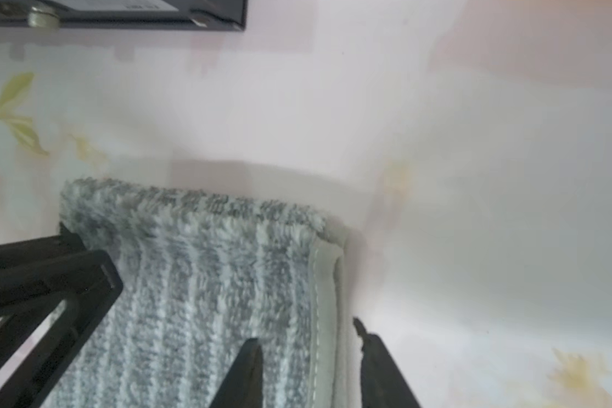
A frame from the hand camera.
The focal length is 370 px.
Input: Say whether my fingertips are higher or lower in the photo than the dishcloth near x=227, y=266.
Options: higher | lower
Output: lower
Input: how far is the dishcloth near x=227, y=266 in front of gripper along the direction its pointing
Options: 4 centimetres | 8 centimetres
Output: 4 centimetres
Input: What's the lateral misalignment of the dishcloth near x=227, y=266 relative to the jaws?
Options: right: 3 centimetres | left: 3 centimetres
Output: left: 3 centimetres
